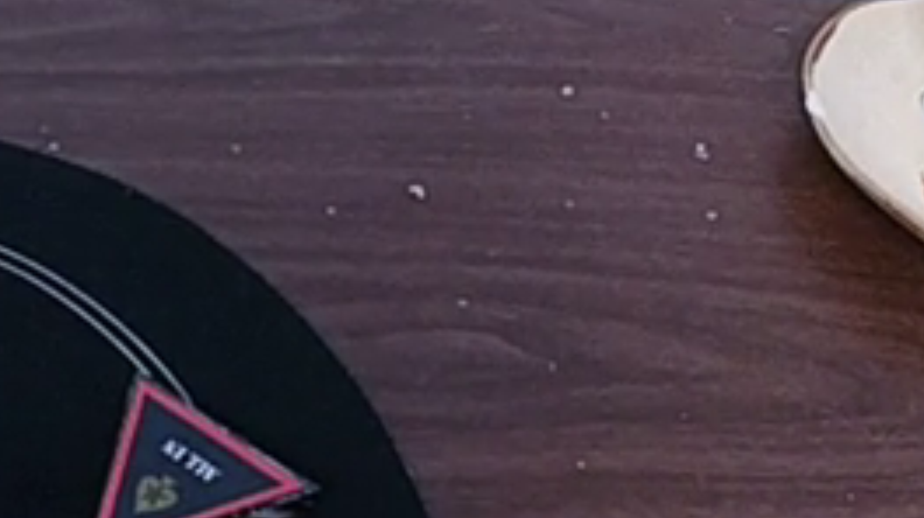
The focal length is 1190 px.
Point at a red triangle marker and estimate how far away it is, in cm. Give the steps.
Pixel: (187, 474)
Edges: (111, 471), (270, 513)
Size in pixels = sqrt((270 - 111)**2 + (513 - 471)**2) = 164 px
True size ~ 4.6 cm
Depth = focal length * true size / size in pixels = 1190 * 4.6 / 164 = 33.4 cm
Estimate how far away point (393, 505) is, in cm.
33.1
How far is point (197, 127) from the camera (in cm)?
43.9
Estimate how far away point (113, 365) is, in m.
0.36
